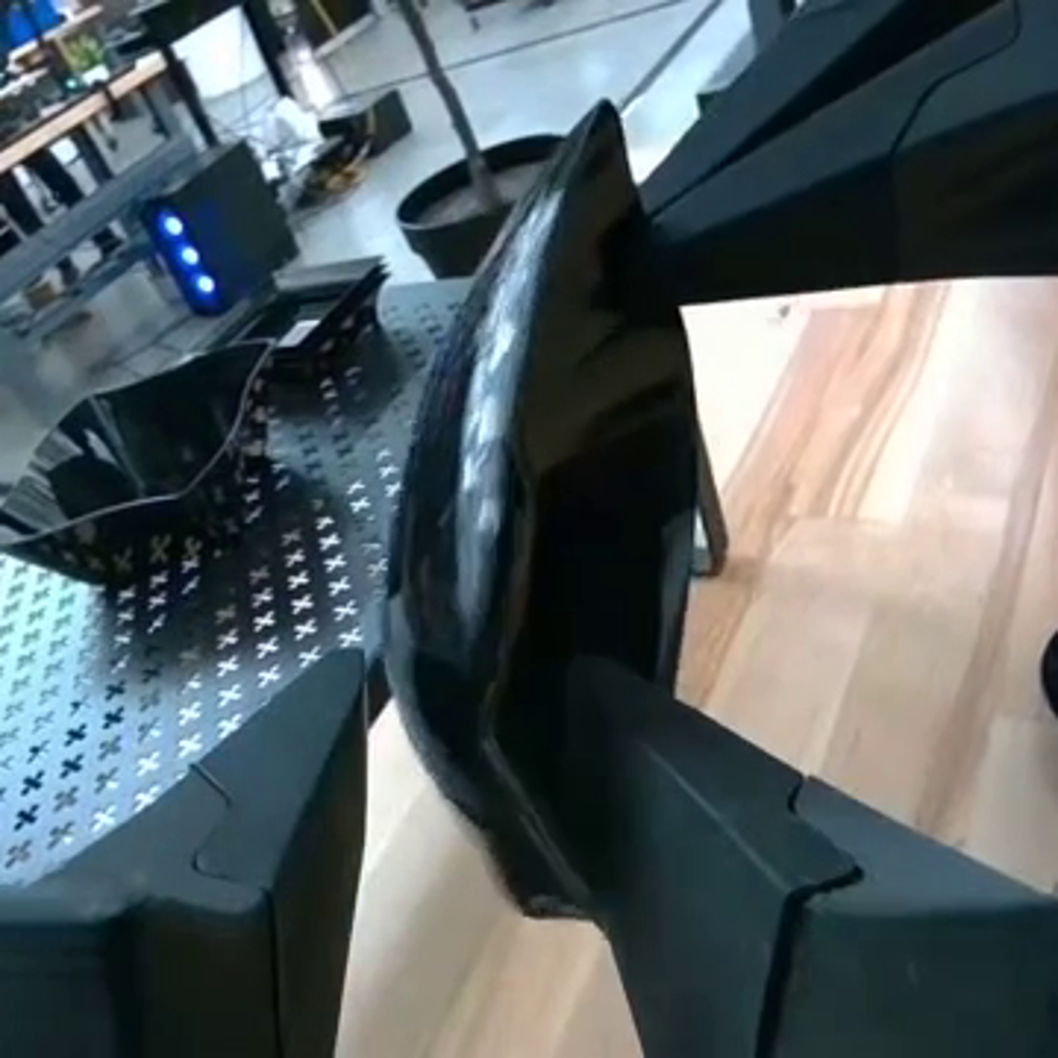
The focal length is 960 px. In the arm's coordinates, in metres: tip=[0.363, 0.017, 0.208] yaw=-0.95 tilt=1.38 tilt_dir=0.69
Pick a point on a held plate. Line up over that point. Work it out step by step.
Held plate: at (521, 386)
Where the gripper would land: (482, 704)
Error right in the image ≈ 0.014 m
Error up in the image ≈ 0.013 m
Image right, in the arm's axes = (cos(yaw), sin(yaw)) = (cos(-0.95), sin(-0.95)) = (0.582, -0.813)
Image up, in the arm's axes = (-sin(yaw), cos(yaw)) = (0.813, 0.582)
Move = error right × image right + error up × image up = 0.014 × (0.582, -0.813) + 0.013 × (0.813, 0.582) = (0.019, -0.004) m
Goal = tip + move = (0.363, 0.017) + (0.019, -0.004) = (0.382, 0.013) m
Distance to move = √(0.019² + (-0.004)²) = 0.019 m
Already lined up (within 0.02 m)? 0.019 < 0.02, so yes
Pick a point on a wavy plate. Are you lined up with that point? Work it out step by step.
Wavy plate: at (139, 474)
Where the gripper would land: (482, 704)
Error right in the image ≈ -0.124 m
Error up in the image ≈ 0.217 m
Image right, in the arm's axes = (cos(yaw), sin(yaw)) = (cos(-0.95), sin(-0.95)) = (0.582, -0.813)
Image up, in the arm's axes = (-sin(yaw), cos(yaw)) = (0.813, 0.582)
Move = error right × image right + error up × image up = -0.124 × (0.582, -0.813) + 0.217 × (0.813, 0.582) = (0.104, 0.227) m
Goal = tip + move = (0.363, 0.017) + (0.104, 0.227) = (0.467, 0.244) m
Distance to move = √(0.104² + 0.227²) = 0.250 m
Lined up (within 0.02 m)? 0.250 ≥ 0.02, so no
